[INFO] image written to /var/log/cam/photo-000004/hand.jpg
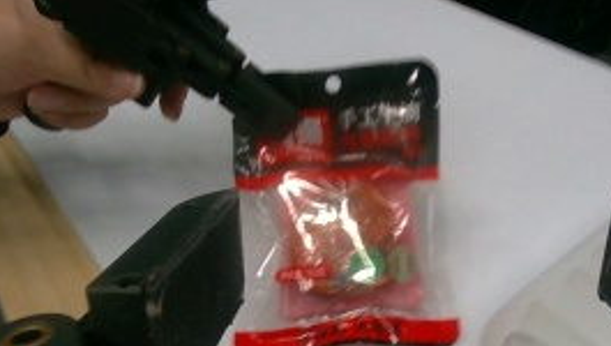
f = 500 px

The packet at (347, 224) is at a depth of 273 millimetres.
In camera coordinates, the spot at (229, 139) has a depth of 405 millimetres.
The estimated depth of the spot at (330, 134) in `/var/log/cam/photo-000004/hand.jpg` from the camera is 274 millimetres.
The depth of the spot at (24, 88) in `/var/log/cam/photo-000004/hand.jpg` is 282 millimetres.
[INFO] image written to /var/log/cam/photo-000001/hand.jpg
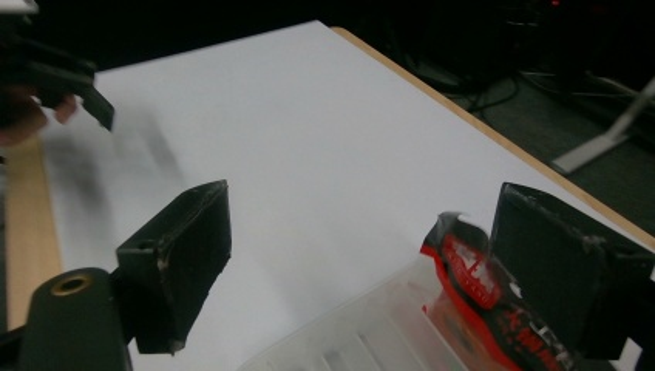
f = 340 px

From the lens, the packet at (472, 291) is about 186 millimetres away.
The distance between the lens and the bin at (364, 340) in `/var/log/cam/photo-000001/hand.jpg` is 273 millimetres.
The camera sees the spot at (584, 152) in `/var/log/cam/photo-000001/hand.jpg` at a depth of 1355 millimetres.
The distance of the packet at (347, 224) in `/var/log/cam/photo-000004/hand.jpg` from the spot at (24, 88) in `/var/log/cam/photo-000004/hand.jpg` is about 182 millimetres.
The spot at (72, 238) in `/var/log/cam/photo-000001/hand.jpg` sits 331 millimetres from the camera.
